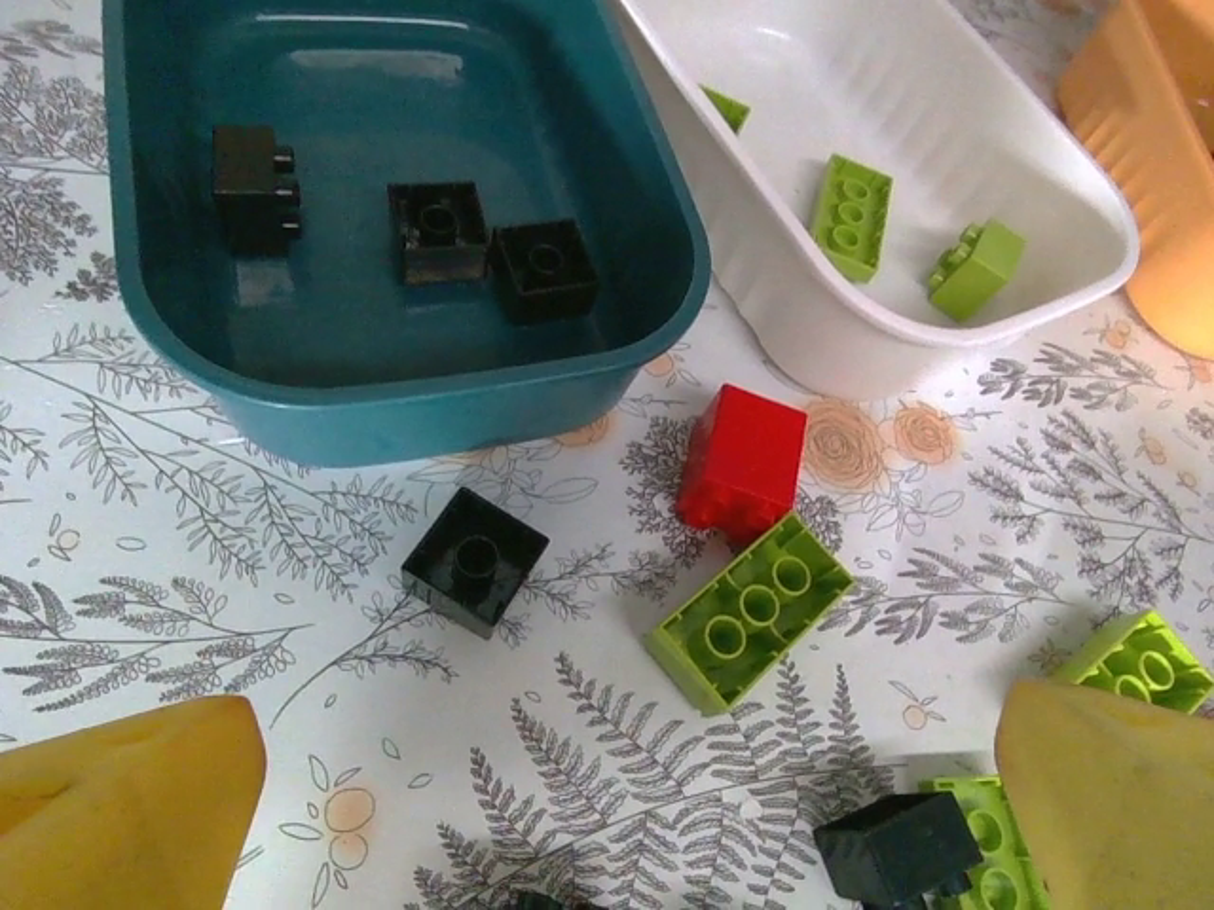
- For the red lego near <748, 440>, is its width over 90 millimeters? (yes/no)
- No.
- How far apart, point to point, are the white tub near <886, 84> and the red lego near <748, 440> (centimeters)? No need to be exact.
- Approx. 24 centimeters.
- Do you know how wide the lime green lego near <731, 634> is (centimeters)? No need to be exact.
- Approx. 3 centimeters.
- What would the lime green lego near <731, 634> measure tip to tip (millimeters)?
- Approx. 66 millimeters.
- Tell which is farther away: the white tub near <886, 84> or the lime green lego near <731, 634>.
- The white tub.
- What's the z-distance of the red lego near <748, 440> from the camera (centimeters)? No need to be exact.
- Approx. 25 centimeters.
